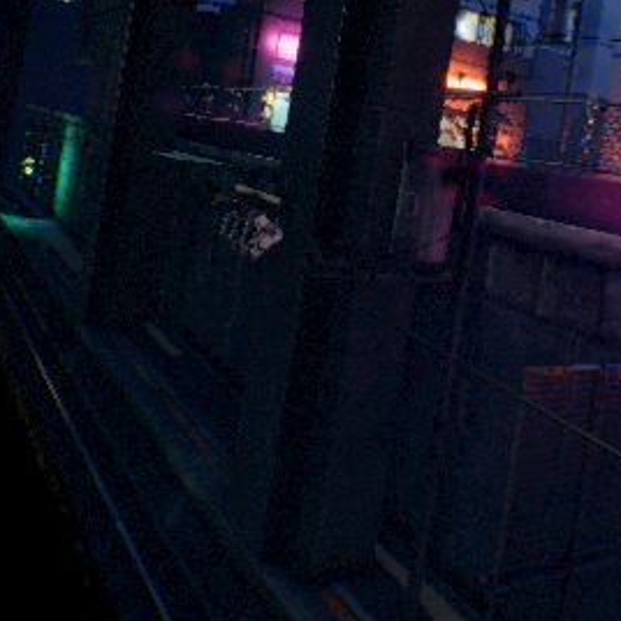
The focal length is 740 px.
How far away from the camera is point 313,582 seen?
13095 millimetres

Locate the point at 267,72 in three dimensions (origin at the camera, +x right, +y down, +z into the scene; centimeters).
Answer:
(-175, -981, 2921)

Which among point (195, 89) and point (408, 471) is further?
point (195, 89)

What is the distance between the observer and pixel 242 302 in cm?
2105

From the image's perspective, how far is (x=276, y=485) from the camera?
524 inches

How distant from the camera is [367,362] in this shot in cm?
1254

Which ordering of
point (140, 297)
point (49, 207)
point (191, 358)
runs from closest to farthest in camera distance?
point (191, 358) < point (140, 297) < point (49, 207)

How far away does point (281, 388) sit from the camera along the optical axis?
13.0 meters

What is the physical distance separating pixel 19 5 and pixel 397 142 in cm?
5301

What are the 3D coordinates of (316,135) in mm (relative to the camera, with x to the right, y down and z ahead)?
(110, -2987, 12151)

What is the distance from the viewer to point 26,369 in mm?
23810

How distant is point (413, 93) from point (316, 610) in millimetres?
8058

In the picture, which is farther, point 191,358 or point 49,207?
point 49,207

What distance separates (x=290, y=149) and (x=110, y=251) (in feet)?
42.5

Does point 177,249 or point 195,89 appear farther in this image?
point 195,89

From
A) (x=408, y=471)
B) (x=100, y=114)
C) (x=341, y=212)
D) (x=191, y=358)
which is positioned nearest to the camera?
(x=341, y=212)

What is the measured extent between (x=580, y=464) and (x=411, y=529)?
578cm

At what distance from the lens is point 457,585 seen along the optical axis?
1332 centimetres

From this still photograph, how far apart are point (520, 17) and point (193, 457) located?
28.0 meters

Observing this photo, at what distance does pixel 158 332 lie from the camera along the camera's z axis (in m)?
25.4

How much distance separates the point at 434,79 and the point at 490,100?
5.43ft

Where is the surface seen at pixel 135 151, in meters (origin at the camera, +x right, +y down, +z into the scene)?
(-5.50, -5.16, 23.34)

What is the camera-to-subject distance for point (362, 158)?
1168 centimetres
